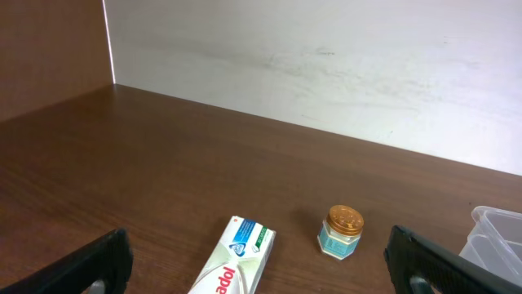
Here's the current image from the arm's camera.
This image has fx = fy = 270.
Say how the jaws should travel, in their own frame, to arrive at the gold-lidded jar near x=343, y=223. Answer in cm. Go 9.0 cm right, 12.9 cm down and 15.2 cm forward.
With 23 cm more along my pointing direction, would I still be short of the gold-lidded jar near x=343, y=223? no
